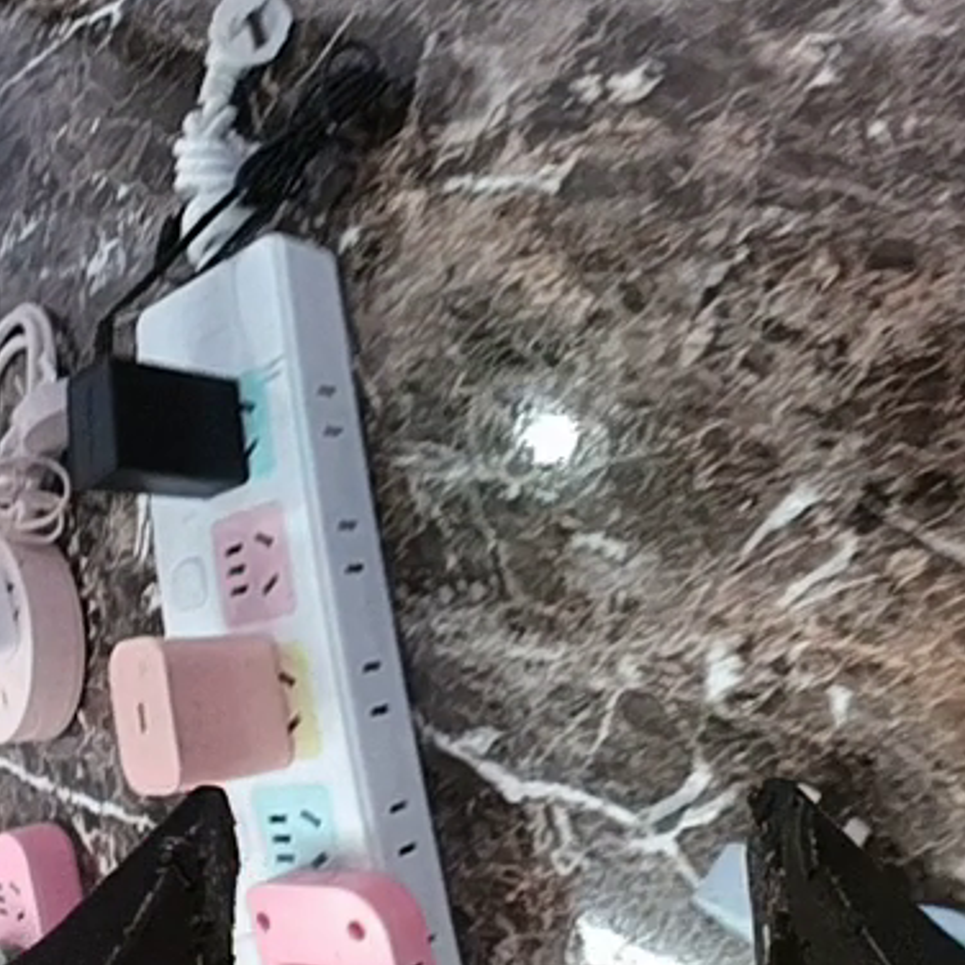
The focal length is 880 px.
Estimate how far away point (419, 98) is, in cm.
28.8
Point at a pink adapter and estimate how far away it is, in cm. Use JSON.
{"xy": [340, 935], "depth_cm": 19.8}
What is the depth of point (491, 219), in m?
0.264
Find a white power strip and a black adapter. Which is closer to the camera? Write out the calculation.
White power strip: pixel (260, 319), depth ≈ 26.7 cm
Black adapter: pixel (157, 429), depth ≈ 23.6 cm
Depths: 23.6 < 26.7
Closer: black adapter
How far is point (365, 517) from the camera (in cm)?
26.2
